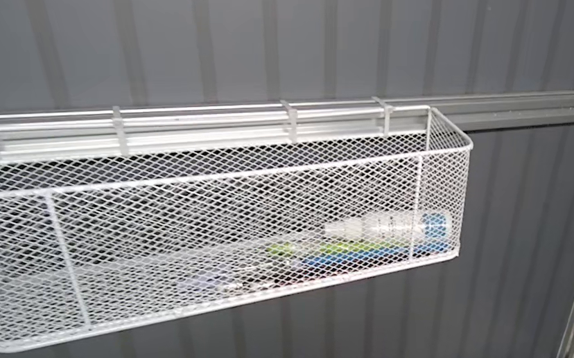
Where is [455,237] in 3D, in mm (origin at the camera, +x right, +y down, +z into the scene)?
(164, 53, 432)

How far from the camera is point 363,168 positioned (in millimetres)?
408

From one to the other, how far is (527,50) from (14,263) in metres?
0.524

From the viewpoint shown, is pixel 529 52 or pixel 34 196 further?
pixel 529 52

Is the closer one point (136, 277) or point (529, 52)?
point (136, 277)

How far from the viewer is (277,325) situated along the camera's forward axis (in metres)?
0.563

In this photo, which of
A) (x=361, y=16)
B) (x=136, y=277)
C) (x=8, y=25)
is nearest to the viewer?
(x=136, y=277)

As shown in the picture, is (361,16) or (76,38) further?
(361,16)

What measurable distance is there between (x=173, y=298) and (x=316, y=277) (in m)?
0.114

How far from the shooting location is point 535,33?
52.5cm

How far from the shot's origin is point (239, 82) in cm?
46.2

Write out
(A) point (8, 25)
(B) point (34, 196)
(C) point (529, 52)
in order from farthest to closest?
(C) point (529, 52)
(A) point (8, 25)
(B) point (34, 196)

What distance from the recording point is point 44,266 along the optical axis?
1.103 ft

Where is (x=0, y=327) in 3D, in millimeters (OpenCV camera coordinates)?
(-184, 96, 344)

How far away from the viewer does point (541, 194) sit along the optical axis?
614 millimetres

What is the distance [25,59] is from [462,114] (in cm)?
39.8

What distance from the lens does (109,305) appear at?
0.359m

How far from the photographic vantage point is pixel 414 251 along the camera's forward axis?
42.2cm

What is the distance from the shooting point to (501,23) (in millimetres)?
509

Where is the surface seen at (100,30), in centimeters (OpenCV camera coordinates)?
(-13.5, -10.0, 42.4)

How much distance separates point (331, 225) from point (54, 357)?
0.991ft

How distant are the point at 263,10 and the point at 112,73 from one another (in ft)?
0.435

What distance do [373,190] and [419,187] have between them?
0.044 m
